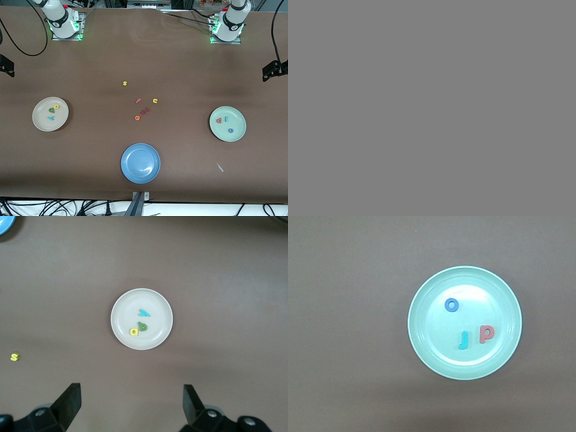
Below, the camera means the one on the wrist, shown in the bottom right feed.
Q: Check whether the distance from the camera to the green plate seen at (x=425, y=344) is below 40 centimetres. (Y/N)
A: N
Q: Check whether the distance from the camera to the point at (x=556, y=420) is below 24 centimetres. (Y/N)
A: N
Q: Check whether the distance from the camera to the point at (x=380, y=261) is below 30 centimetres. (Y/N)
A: N
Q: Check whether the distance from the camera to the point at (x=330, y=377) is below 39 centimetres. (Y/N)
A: N
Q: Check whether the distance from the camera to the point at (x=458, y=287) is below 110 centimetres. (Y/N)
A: Y
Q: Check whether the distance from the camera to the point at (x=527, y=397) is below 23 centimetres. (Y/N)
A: N
